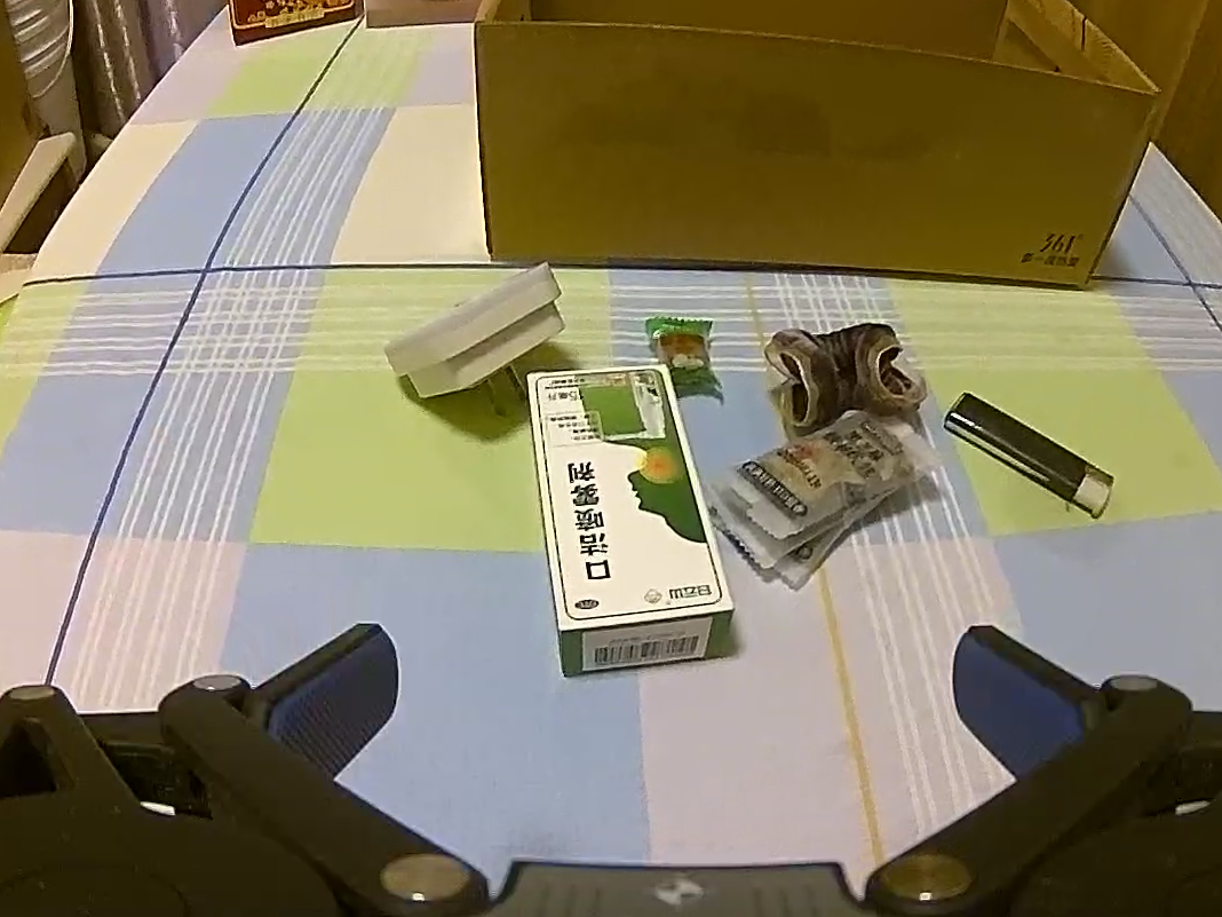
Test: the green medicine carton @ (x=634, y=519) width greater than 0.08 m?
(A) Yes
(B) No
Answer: (B) No
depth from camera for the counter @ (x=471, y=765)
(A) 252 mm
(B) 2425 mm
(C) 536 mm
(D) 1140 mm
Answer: (A) 252 mm
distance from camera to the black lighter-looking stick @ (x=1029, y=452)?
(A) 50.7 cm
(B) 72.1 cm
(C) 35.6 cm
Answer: (C) 35.6 cm
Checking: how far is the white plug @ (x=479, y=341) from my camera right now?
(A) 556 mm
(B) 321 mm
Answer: (B) 321 mm
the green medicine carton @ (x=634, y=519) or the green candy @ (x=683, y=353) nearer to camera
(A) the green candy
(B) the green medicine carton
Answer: (B) the green medicine carton
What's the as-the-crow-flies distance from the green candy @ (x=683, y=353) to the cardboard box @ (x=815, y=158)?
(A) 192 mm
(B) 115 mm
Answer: (B) 115 mm
